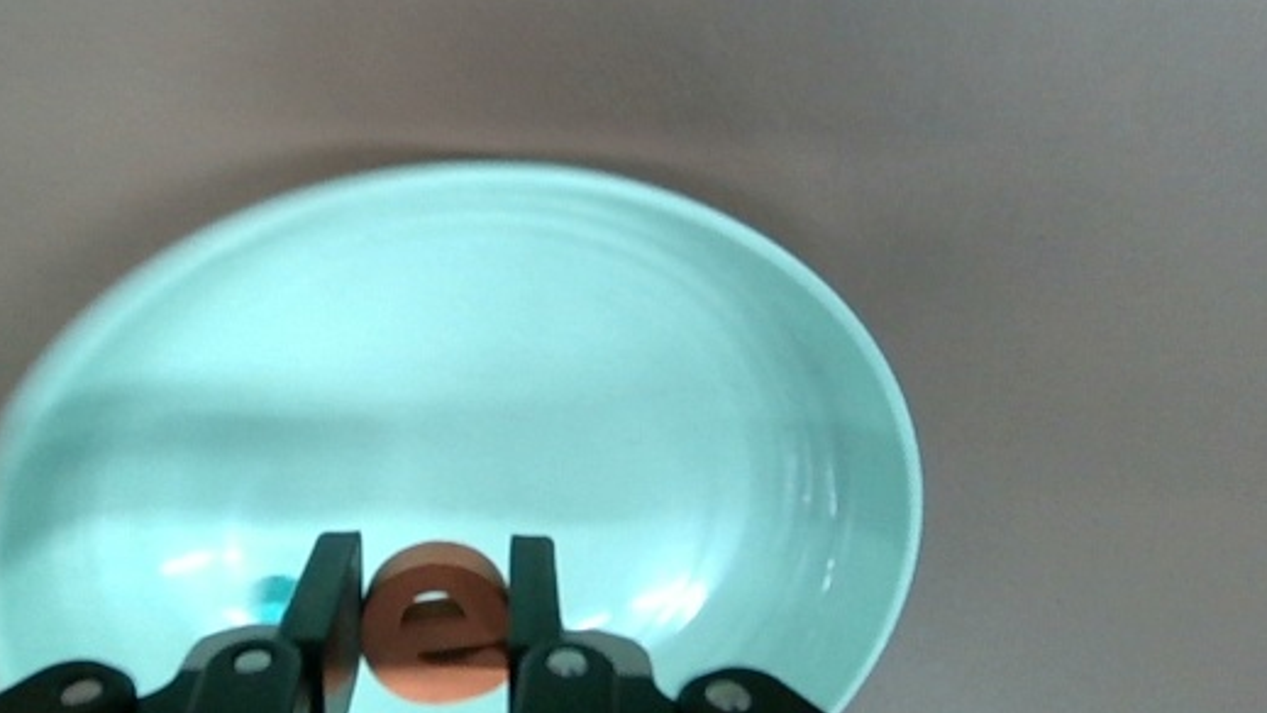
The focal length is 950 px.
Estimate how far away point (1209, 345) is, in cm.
22.8
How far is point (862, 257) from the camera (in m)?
0.206
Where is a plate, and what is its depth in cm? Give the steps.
Position in the image: (477, 355)
Edge pixels: (2, 419), (914, 443)
Span in the image = √((914 − 2)² + (443 − 419)²) = 912 px
Actual span ≈ 17.6 cm
Distance = focal length × actual span / span in the image = 950 × 17.6 / 912 = 18.3 cm
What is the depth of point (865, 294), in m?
0.210
